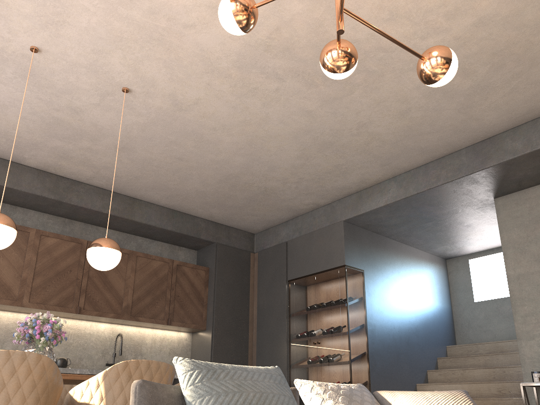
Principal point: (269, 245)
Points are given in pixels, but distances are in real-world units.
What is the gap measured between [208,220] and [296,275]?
4.78ft

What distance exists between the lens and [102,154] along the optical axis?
4.82 metres

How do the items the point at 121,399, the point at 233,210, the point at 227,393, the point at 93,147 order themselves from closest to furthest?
the point at 227,393 < the point at 121,399 < the point at 93,147 < the point at 233,210

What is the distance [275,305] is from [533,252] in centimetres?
313

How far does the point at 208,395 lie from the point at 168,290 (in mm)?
4478

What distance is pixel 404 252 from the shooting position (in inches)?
253

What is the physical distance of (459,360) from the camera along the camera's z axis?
609cm

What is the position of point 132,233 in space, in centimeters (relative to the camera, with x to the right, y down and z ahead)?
(-182, -16, 618)

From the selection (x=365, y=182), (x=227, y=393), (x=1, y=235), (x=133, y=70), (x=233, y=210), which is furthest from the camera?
(x=233, y=210)

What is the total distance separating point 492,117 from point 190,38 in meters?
2.70

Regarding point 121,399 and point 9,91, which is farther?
point 9,91

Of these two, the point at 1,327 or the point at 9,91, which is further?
the point at 1,327

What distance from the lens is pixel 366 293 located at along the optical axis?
565 cm

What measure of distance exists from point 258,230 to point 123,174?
2.29 metres

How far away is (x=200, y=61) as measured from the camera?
3513 mm

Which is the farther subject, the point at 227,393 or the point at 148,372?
the point at 148,372

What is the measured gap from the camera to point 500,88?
3.77 meters

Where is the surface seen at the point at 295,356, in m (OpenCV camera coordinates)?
(0.31, 1.39, 5.83)

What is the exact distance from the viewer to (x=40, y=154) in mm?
4830

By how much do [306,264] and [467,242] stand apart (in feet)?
7.58

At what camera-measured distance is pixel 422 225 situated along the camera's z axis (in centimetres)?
583

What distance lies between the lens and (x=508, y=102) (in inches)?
155

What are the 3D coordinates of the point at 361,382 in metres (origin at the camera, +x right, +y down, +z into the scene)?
(1.02, 1.53, 5.20)
